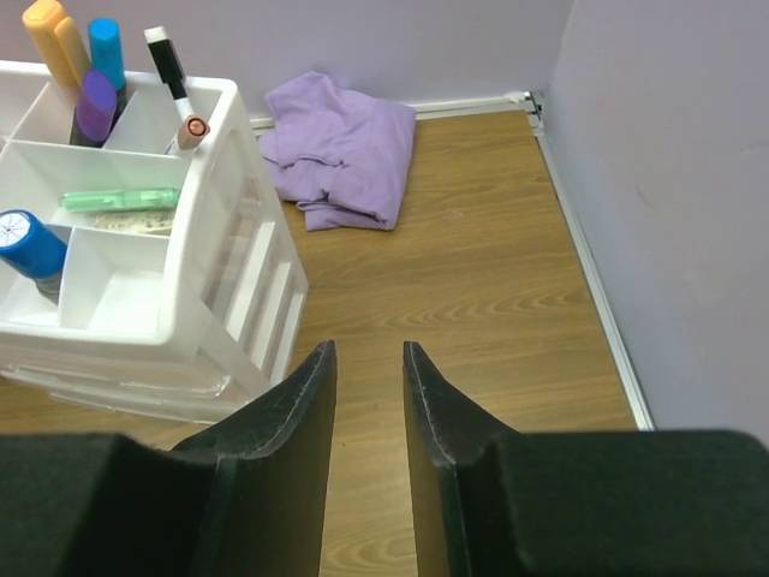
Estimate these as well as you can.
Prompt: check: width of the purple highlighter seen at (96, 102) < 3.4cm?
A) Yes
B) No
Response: A

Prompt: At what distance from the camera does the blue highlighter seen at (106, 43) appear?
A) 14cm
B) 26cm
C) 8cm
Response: B

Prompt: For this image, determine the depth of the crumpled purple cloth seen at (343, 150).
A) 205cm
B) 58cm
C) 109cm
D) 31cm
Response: B

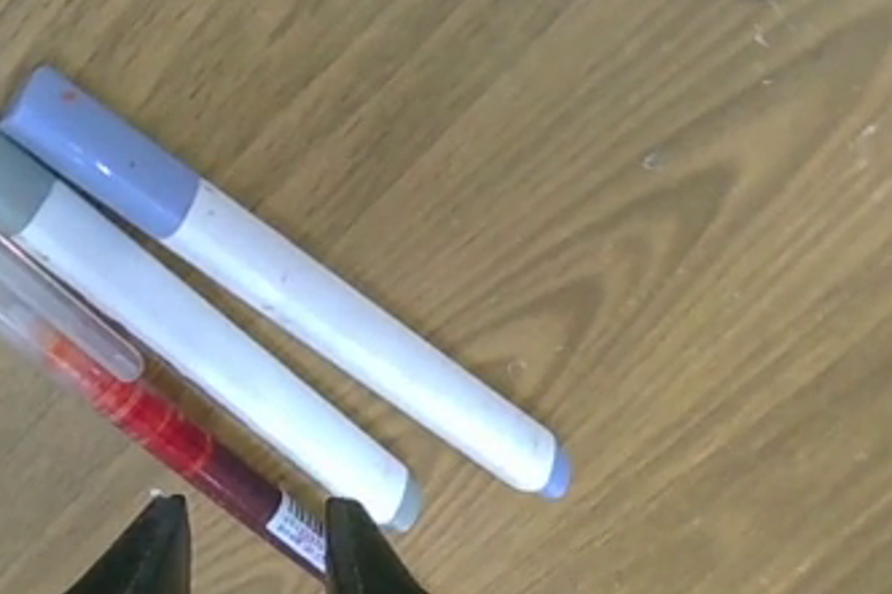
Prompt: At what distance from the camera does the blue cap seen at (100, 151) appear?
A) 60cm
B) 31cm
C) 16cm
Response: C

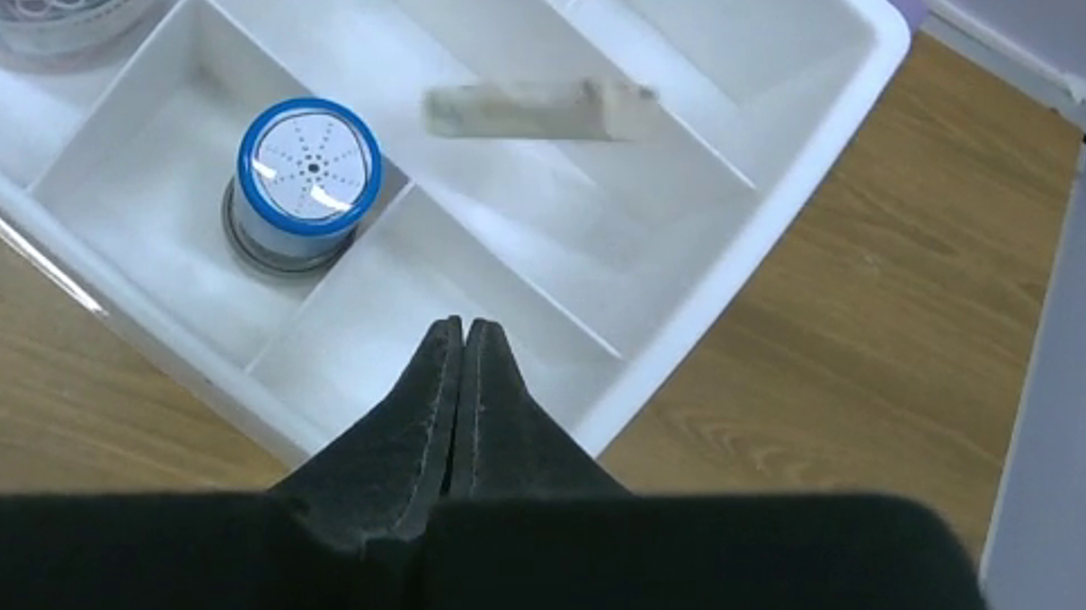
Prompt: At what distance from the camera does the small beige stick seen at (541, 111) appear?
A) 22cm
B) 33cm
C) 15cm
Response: A

